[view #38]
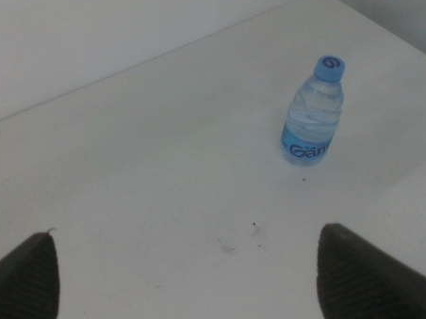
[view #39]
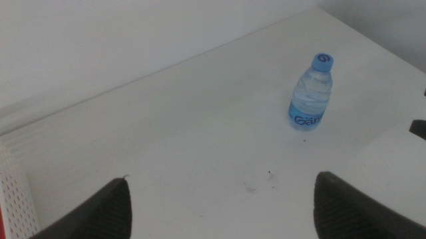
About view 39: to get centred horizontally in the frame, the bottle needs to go left.
